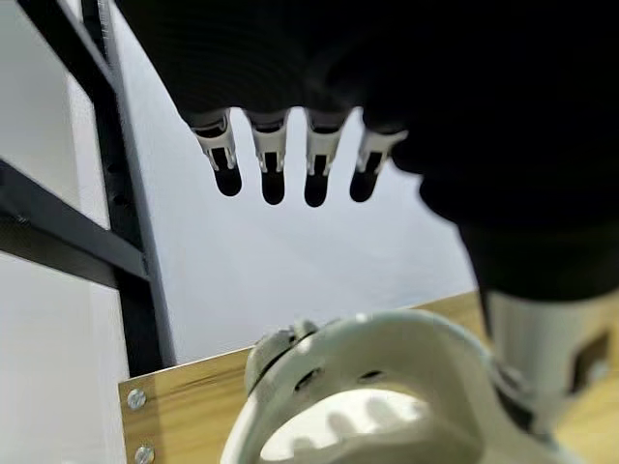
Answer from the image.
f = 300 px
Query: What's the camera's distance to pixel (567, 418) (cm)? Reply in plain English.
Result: It's about 17.6 cm away.
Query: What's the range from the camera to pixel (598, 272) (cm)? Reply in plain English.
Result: Around 6.7 cm.
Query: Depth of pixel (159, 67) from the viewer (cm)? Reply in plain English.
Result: Looks like 6.1 cm.
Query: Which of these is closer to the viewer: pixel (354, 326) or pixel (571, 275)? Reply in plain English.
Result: Pixel (571, 275).
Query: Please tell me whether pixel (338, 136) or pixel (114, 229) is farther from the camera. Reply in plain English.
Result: I'd go with pixel (114, 229).
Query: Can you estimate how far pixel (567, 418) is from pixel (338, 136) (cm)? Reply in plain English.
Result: Around 20.7 cm, point to point.
